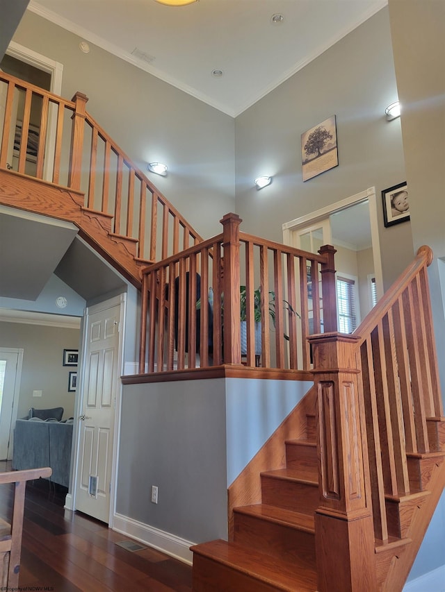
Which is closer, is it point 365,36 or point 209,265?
point 365,36

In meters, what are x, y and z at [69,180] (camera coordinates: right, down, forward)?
(-1.26, -0.95, 3.49)

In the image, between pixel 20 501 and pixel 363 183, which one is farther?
pixel 363 183

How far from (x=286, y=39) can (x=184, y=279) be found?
3717 millimetres

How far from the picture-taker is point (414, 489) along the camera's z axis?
205 cm

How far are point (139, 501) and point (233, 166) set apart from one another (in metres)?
4.79

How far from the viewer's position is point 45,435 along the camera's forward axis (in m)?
5.56

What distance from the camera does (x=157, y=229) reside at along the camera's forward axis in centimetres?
531

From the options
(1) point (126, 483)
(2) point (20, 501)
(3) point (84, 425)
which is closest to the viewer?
(2) point (20, 501)

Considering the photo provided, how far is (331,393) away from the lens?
5.63 ft

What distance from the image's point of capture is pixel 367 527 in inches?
64.7

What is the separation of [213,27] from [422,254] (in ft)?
13.2

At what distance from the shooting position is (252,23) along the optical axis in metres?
4.95

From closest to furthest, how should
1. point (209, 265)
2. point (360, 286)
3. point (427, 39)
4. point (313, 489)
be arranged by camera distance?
point (313, 489) < point (427, 39) < point (209, 265) < point (360, 286)

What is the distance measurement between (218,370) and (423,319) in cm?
122

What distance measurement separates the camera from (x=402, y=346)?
218 centimetres

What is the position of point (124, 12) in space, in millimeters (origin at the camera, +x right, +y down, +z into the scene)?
(-1123, -3238, 4855)

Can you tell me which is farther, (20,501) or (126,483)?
(126,483)

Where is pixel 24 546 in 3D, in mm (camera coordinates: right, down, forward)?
(-1378, 1748, 2963)

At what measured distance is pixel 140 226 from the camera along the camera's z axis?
3838 mm

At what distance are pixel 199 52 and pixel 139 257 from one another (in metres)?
3.20

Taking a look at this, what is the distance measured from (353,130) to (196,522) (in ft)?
13.4

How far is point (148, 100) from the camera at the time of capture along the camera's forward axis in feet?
18.5
